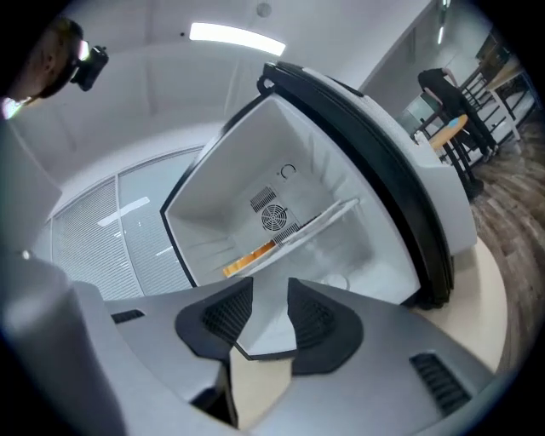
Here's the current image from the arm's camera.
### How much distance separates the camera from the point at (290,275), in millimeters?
394 millimeters

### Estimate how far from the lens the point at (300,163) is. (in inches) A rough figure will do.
15 inches

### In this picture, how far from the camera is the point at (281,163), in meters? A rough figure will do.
0.39 meters

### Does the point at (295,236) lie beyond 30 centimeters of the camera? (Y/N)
N

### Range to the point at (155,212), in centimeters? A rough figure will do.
89 centimeters

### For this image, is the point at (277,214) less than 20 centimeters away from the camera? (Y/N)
N

